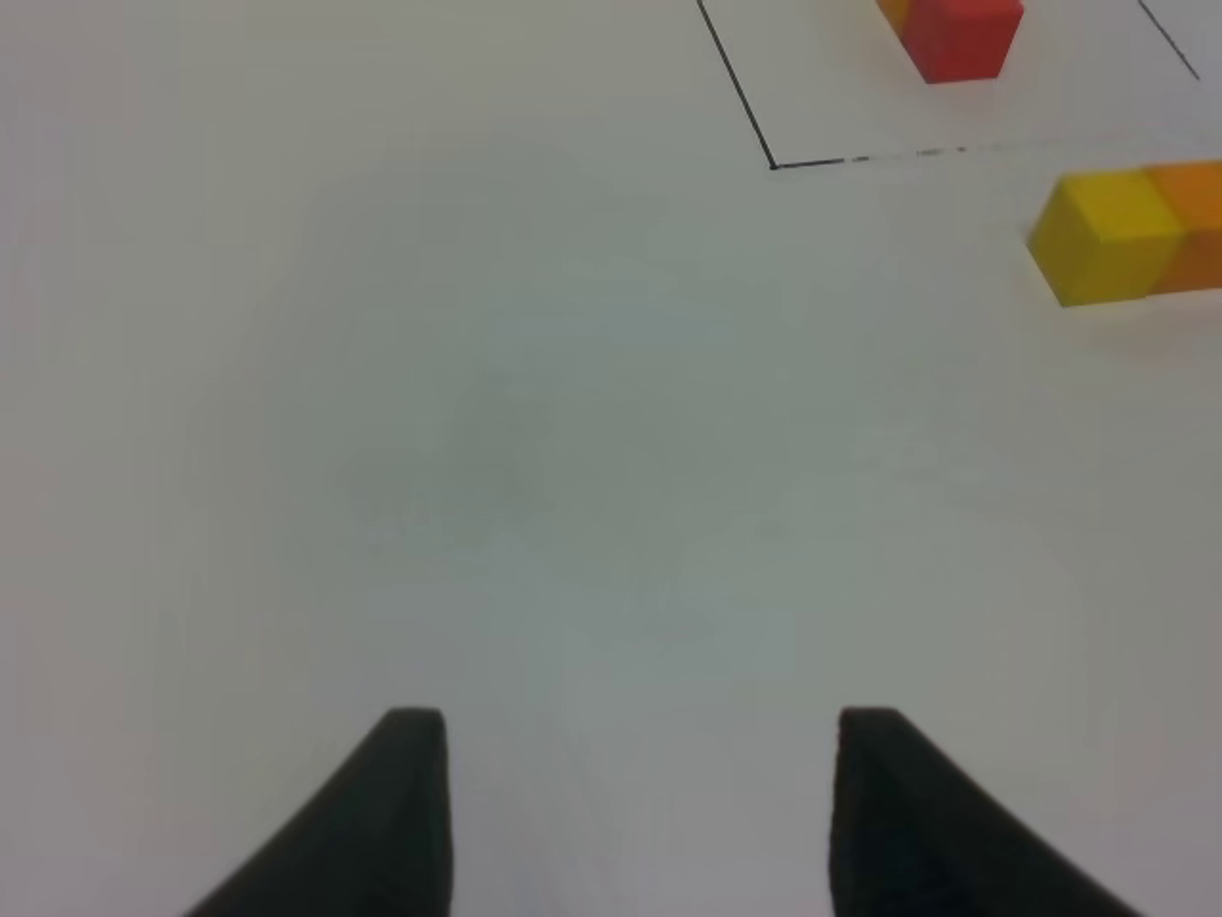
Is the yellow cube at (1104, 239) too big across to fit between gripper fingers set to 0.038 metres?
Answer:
yes
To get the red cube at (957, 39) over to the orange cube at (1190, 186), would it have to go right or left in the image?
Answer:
right
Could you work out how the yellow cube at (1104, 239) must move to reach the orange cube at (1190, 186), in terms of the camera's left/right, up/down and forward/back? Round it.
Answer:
0.04 metres to the right; 0.03 metres up; 0.02 metres forward
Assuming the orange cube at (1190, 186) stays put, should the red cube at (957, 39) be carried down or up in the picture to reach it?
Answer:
down
